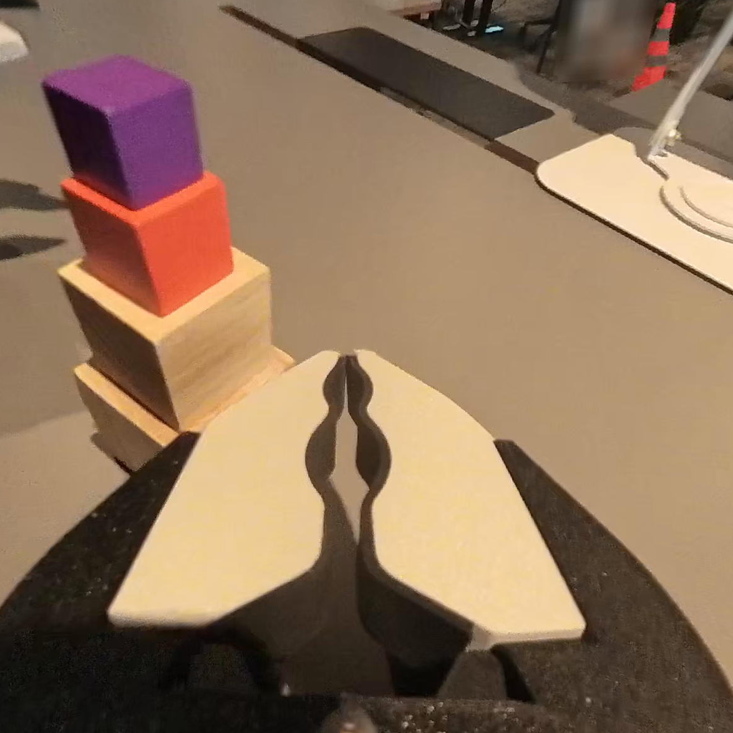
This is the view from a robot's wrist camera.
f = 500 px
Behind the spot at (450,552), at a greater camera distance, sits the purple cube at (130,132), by 2.4 cm.
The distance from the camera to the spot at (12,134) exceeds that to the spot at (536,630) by 28.1 cm.
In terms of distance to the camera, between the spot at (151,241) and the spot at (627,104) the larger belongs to the spot at (627,104).
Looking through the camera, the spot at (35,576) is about 6.4 cm away.
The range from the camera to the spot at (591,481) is 20.9 cm.
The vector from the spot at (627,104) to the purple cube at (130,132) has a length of 96.0 cm.
